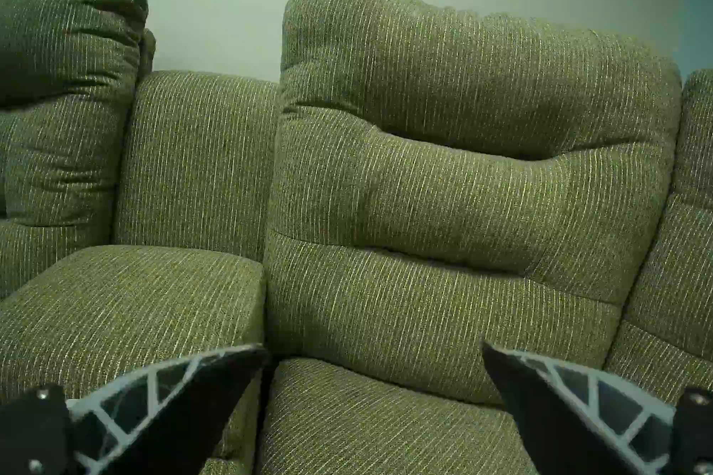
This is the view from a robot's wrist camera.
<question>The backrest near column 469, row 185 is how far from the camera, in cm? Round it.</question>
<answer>I'd estimate 53 centimeters.</answer>
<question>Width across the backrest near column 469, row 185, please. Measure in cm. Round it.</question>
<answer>It's about 62 centimeters across.</answer>
